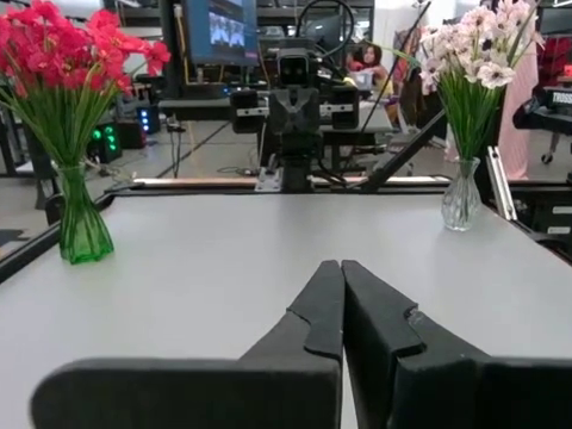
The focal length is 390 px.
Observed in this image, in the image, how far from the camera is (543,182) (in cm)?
79.9

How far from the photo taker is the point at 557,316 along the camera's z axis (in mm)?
388

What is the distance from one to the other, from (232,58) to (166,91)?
39.9 cm

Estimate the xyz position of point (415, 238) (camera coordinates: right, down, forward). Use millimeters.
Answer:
(197, 37, 578)

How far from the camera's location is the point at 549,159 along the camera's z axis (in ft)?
14.920

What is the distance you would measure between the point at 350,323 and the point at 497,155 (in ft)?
2.497

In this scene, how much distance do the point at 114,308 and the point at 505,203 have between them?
64.6 centimetres

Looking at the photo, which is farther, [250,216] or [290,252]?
[250,216]

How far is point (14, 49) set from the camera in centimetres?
43.1

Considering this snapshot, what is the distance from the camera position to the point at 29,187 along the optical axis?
3.868 meters

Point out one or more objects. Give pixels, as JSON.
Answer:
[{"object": "clear vase", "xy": [459, 203]}, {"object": "green glass vase", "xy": [82, 227]}]

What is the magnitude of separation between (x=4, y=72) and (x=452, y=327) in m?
0.555

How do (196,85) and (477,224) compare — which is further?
(196,85)

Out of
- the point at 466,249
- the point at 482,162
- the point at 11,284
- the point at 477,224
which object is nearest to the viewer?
the point at 11,284

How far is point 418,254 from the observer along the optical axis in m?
0.527

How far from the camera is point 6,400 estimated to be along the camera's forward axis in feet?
1.024

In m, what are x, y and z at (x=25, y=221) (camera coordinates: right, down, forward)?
(-1.990, 0.051, 3.034)

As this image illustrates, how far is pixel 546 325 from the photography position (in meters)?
0.374
